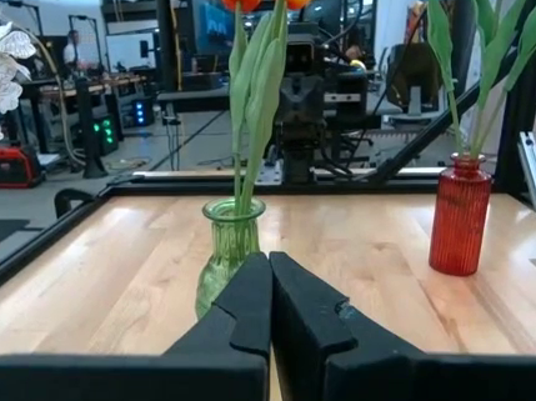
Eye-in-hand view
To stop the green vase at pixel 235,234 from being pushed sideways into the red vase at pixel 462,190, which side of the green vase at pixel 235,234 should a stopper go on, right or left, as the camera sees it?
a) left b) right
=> b
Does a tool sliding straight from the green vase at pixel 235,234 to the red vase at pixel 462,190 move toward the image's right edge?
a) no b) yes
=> b
